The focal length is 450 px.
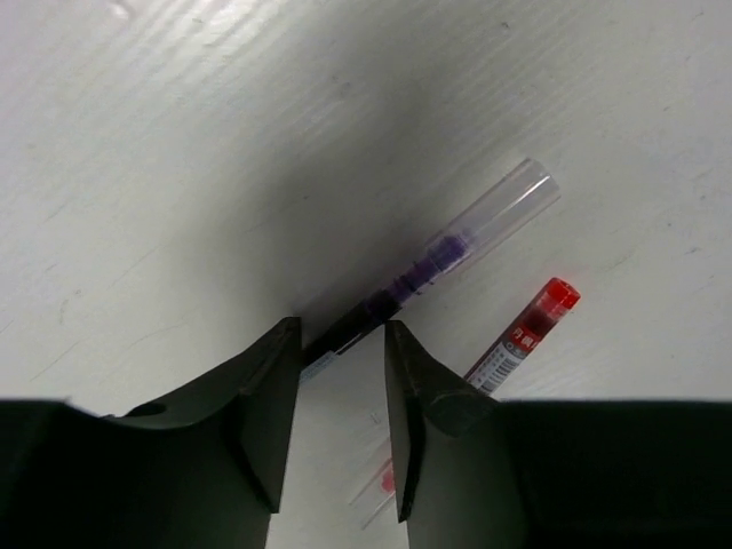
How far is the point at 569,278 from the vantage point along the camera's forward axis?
0.479 ft

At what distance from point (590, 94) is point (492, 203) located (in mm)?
37

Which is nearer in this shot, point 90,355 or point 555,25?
point 555,25

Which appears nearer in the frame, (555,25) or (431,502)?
(431,502)

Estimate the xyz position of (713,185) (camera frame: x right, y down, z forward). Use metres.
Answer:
(0.105, -0.027, 0.131)

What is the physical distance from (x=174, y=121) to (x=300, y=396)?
0.103 meters

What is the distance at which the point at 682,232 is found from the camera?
0.139 m

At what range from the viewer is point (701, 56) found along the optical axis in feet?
0.369

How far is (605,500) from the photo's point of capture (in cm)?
3.0

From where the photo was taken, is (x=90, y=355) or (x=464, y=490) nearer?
(x=464, y=490)

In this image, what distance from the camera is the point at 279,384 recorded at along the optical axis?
0.119 metres

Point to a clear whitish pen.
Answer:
[469,238]

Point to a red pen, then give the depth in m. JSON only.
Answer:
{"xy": [528, 332], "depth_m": 0.149}

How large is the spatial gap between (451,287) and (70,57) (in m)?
0.121

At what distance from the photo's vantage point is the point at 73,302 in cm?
14.3

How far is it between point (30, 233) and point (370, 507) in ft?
0.575

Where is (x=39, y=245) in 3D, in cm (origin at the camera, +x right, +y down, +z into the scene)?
(-9.4, -1.0, 13.2)

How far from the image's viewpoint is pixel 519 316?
153 mm

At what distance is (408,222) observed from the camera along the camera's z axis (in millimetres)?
133
